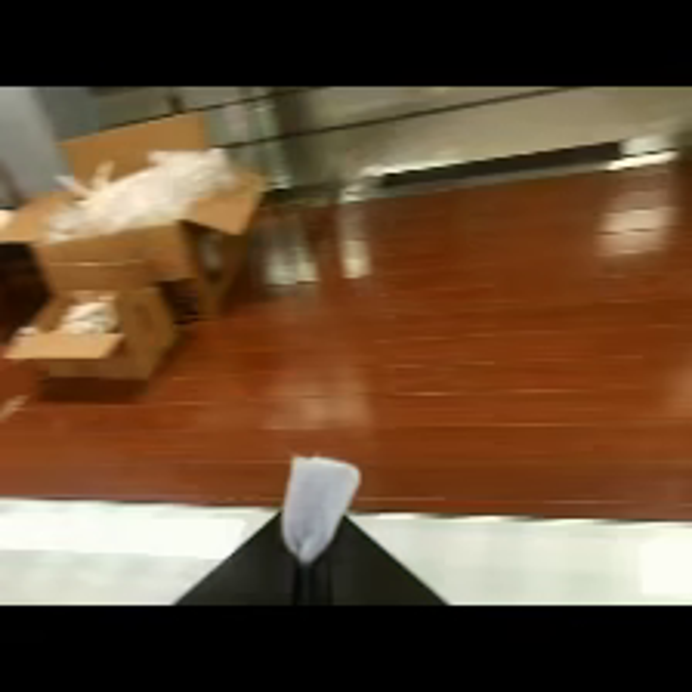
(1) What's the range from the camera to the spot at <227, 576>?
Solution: 14.5 centimetres
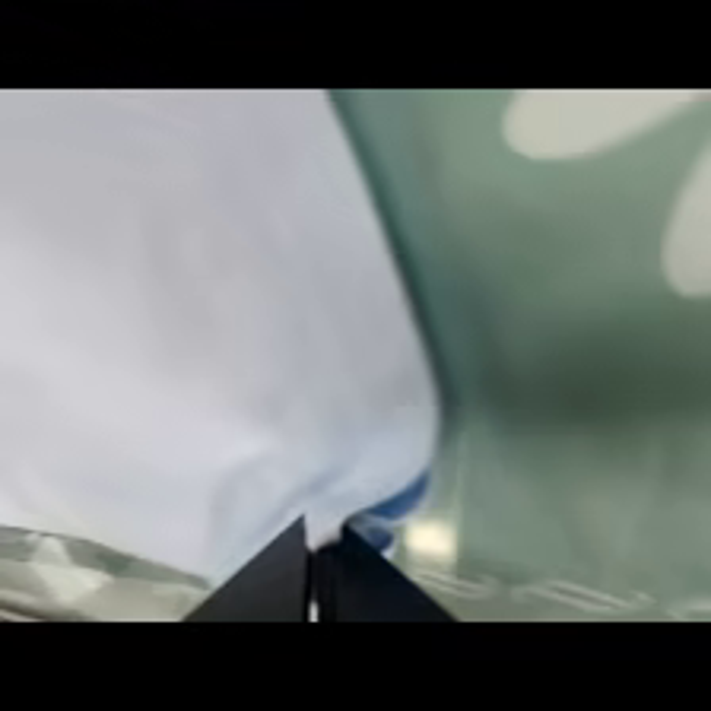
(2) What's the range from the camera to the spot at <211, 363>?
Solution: 18.2 centimetres
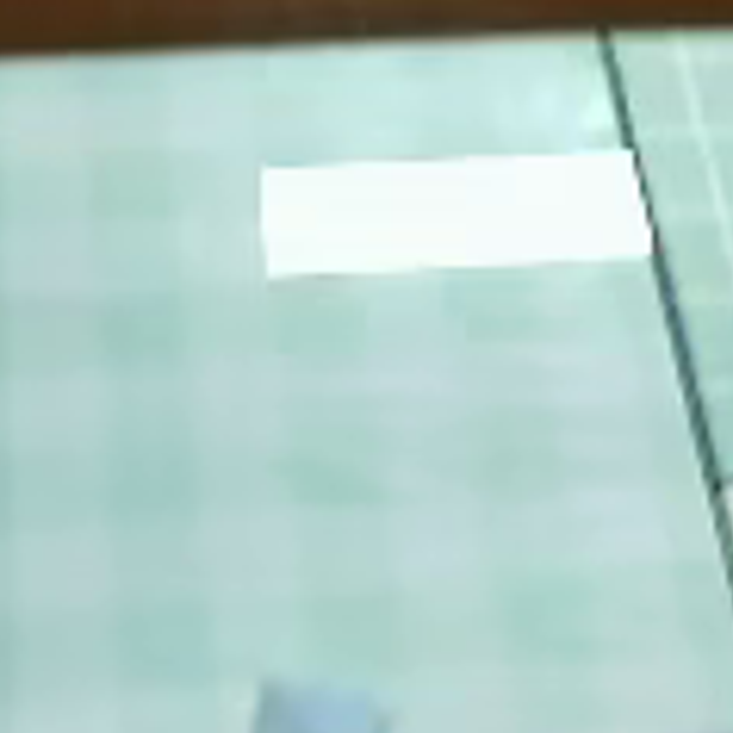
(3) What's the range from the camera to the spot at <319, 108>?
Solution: 71.8 centimetres
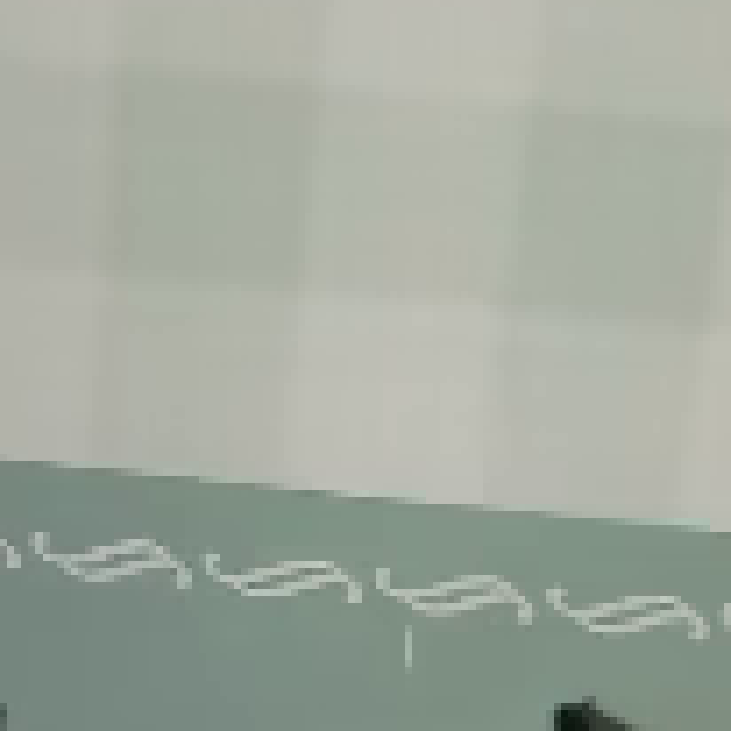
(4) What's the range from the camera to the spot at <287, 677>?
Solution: 34.3 centimetres
